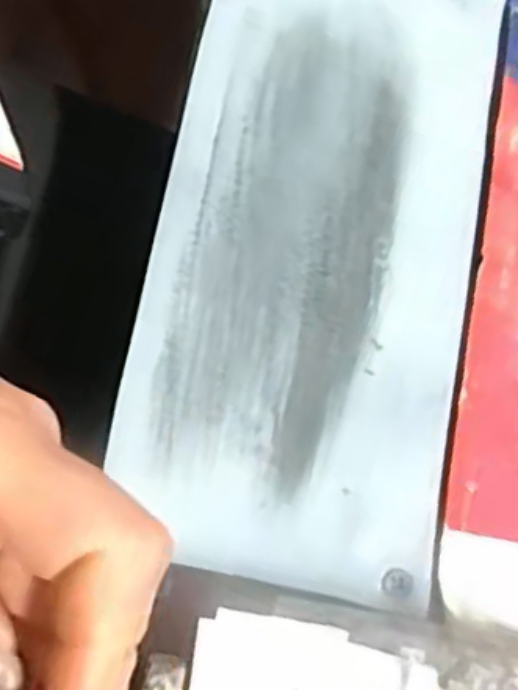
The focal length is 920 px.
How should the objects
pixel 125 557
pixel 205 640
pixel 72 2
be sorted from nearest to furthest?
pixel 125 557
pixel 205 640
pixel 72 2

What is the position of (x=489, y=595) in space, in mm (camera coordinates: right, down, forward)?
(63, 69, 263)

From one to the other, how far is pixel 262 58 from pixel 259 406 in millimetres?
109

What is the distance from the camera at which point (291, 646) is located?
23.4cm

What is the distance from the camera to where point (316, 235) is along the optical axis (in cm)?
27.6

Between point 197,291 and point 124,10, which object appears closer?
point 197,291

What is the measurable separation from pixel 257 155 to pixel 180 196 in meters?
0.027

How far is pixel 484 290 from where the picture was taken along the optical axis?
279mm

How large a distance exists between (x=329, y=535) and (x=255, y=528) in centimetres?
2.0

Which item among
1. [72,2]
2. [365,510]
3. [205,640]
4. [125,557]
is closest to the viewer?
[125,557]

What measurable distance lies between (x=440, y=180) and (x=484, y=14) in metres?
0.060

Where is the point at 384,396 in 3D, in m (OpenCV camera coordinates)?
(0.036, 0.015, 0.268)

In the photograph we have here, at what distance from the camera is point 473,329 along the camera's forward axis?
0.908ft

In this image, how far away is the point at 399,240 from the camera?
0.276 metres

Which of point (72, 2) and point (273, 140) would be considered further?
point (72, 2)

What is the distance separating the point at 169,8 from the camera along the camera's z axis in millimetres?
655

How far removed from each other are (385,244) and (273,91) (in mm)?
60

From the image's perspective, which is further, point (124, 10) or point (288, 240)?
point (124, 10)

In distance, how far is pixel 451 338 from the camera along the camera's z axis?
10.80 inches

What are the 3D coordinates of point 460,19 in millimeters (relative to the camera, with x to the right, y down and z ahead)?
(65, -105, 295)

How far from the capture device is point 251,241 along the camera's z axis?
275 mm

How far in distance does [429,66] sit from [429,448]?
0.391ft

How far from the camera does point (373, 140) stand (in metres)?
0.284
